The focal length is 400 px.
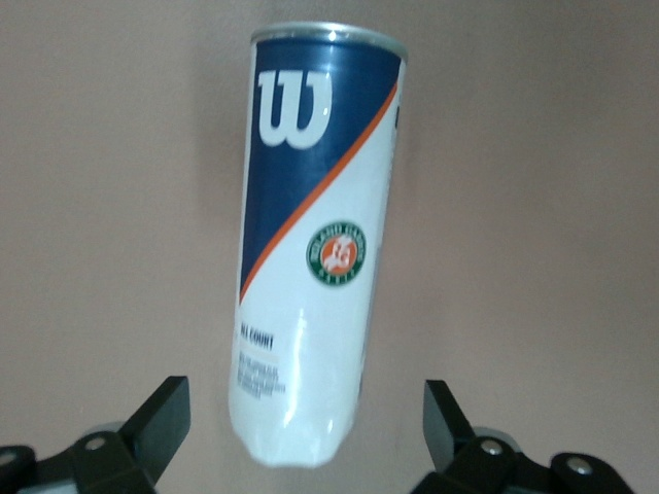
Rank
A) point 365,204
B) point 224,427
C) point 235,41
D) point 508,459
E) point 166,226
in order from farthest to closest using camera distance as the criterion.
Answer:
point 224,427, point 166,226, point 235,41, point 365,204, point 508,459

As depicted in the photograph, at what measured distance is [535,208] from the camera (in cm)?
25.4

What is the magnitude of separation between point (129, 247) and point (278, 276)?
4.95 inches

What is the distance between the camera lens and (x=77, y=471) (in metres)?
0.09

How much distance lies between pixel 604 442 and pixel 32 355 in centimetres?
40.9

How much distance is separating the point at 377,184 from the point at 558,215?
146mm

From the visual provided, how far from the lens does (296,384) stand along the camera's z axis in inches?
7.44

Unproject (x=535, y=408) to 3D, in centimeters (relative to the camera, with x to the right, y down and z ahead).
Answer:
(14.7, 11.3, 28.6)

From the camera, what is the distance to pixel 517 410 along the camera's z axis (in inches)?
11.24

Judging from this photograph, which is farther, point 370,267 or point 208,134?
point 208,134

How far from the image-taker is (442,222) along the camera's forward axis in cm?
25.3

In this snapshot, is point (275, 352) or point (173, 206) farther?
point (173, 206)

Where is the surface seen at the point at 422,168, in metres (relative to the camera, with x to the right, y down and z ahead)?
(0.055, -0.051, 0.245)

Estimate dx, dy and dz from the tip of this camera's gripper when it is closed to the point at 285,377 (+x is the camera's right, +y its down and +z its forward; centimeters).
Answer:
(-1.2, -0.3, 2.4)

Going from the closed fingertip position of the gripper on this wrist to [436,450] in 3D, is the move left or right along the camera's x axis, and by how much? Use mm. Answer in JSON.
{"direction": "right", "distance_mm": 45}

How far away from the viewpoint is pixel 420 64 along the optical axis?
232 millimetres

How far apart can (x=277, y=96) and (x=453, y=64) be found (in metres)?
0.12

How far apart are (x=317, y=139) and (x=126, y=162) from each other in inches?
5.46

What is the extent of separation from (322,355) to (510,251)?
148 mm

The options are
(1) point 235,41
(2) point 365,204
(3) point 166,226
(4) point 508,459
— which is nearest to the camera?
(4) point 508,459

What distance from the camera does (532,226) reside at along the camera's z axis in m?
0.26

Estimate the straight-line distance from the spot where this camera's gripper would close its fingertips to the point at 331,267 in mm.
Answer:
58

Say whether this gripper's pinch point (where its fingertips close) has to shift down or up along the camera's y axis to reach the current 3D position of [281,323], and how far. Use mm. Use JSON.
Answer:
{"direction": "up", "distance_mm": 29}

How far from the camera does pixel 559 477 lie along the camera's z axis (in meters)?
0.10

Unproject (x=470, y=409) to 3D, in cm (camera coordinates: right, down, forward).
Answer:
(9.8, 11.3, 28.4)

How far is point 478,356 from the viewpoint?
27.5 cm
